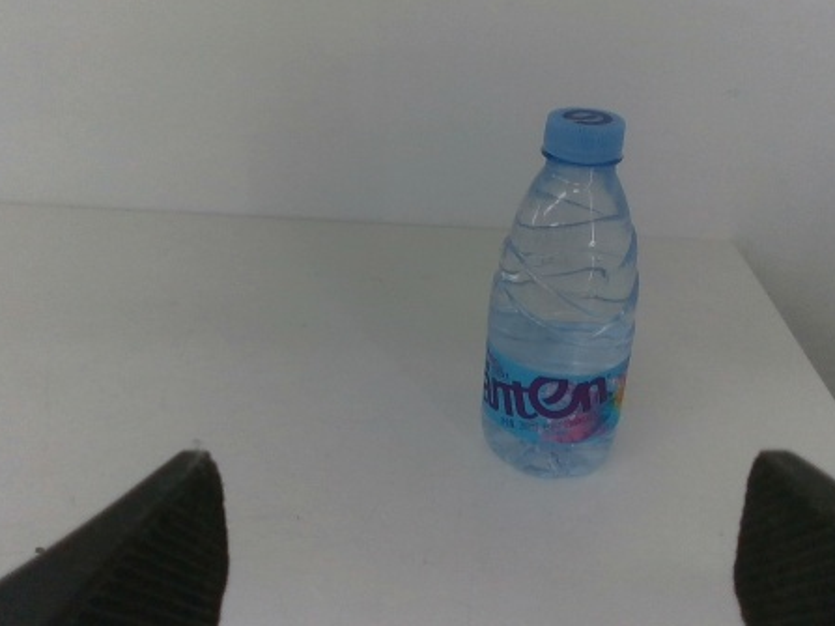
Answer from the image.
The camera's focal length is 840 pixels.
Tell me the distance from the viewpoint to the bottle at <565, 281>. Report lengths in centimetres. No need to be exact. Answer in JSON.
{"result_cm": 35}
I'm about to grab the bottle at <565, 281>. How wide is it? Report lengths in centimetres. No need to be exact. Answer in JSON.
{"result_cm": 6}
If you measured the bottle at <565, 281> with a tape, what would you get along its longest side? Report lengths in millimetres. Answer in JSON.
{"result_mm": 167}
